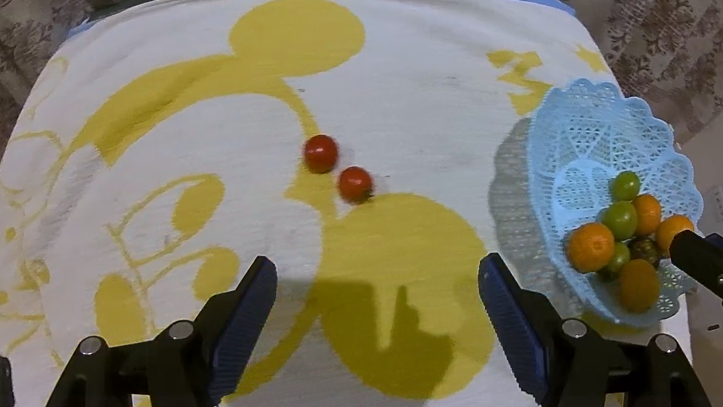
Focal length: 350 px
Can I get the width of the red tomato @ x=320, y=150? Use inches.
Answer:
1.1 inches
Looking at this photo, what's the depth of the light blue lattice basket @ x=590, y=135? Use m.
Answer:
0.285 meters
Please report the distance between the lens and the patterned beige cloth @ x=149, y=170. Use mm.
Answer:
261 millimeters
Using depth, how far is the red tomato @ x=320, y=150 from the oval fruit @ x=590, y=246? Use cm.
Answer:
22.0 centimeters
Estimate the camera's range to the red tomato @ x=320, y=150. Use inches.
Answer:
10.2 inches
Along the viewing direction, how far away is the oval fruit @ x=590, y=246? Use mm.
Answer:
218 millimeters
